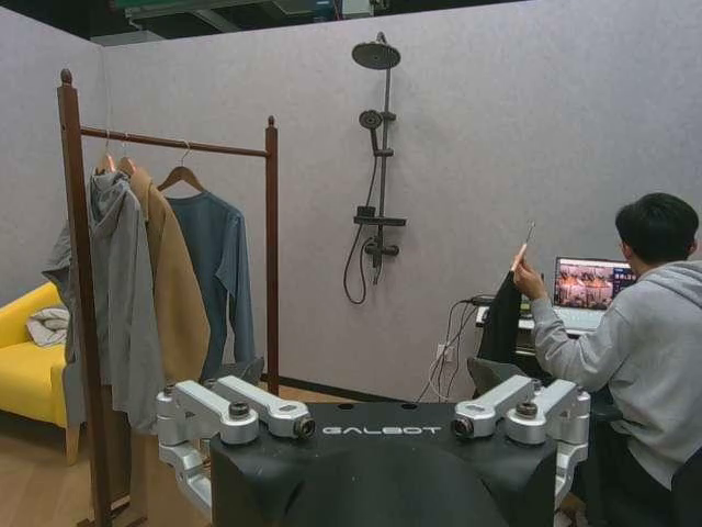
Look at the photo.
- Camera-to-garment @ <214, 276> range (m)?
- 1.44 m
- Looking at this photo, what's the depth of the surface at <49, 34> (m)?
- 2.47 m
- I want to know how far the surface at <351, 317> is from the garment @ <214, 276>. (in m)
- 1.24 m
